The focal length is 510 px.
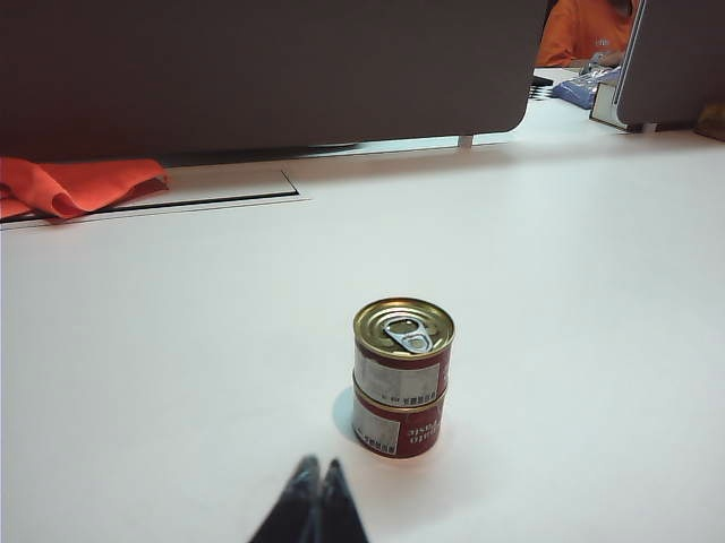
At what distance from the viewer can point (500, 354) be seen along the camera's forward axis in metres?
0.372

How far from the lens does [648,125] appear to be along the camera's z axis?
0.973 metres

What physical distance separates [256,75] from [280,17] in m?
0.074

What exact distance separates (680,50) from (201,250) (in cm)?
88.4

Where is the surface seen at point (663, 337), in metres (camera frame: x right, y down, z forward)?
(0.225, 0.050, 0.400)

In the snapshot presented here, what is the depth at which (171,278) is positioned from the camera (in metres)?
0.441

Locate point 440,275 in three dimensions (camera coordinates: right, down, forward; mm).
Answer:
(62, 2, 469)

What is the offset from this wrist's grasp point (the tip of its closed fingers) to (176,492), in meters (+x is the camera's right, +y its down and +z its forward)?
(-0.090, 0.074, 0.167)

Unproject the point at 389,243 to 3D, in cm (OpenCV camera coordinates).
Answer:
(1.7, -3.0, 52.0)

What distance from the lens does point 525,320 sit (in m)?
0.410

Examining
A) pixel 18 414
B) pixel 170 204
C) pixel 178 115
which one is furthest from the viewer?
pixel 178 115

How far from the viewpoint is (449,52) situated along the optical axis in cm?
73.2

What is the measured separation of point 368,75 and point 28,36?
0.395 meters

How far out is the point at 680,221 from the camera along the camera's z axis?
60.6 cm

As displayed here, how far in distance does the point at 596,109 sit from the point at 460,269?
2.424 feet

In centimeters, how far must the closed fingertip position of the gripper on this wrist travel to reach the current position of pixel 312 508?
18.2

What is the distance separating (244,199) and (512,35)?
0.467m

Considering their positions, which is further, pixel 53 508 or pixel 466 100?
pixel 466 100

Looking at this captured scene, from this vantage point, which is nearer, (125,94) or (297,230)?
(297,230)

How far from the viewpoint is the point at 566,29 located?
5.948 feet

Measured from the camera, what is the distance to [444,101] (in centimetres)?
77.2

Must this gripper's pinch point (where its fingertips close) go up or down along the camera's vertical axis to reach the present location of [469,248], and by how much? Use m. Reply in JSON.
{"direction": "up", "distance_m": 0.063}

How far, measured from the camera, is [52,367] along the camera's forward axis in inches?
13.33

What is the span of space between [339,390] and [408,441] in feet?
0.219

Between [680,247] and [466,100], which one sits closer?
[680,247]

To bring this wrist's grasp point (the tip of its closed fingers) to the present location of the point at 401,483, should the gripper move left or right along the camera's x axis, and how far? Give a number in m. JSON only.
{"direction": "right", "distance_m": 0.025}

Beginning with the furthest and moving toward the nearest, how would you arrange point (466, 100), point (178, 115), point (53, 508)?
point (466, 100), point (178, 115), point (53, 508)
